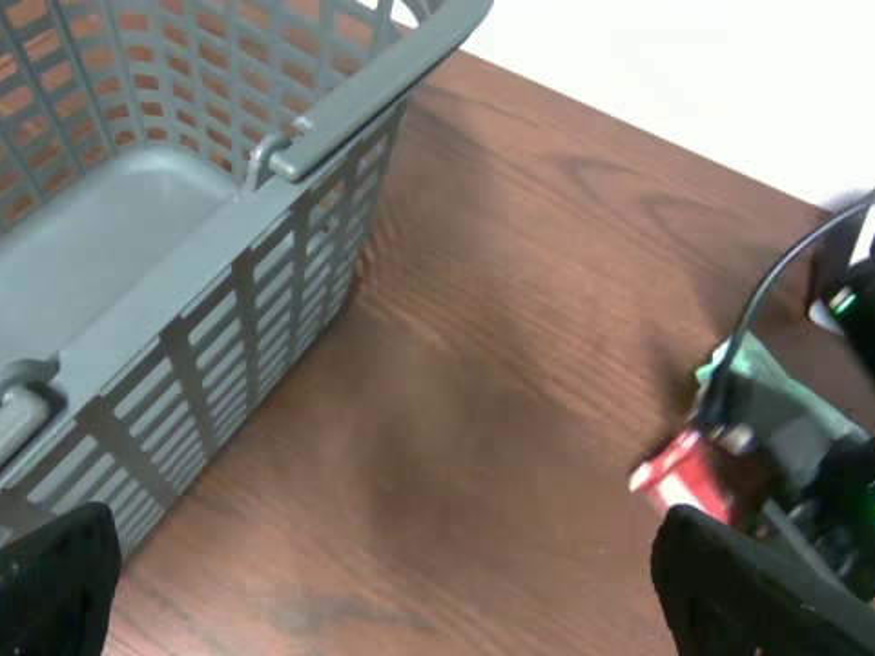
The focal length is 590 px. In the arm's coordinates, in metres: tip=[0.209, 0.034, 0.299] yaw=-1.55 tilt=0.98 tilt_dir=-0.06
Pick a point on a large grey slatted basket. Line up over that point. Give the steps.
Large grey slatted basket: at (39, 385)
Going straight down, the gripper lands at: (315, 629)
Gap right in the picture ≈ -0.080 m
Gap up in the picture ≈ 0.042 m
Picture right, in the arm's axes = (cos(yaw), sin(yaw)) = (cos(-1.55), sin(-1.55)) = (0.021, -1.000)
Picture up, in the arm's axes = (-sin(yaw), cos(yaw)) = (1.000, 0.021)
Move = gap right × picture right + gap up × picture up = -0.080 × (0.021, -1.000) + 0.042 × (1.000, 0.021) = (0.040, 0.081) m
Goal = tip + move = (0.209, 0.034) + (0.040, 0.081) = (0.249, 0.115) m
Distance to move = √(0.040² + 0.081²) = 0.090 m
Lined up before the move (within 0.02 m)? 0.090 ≥ 0.02, so no
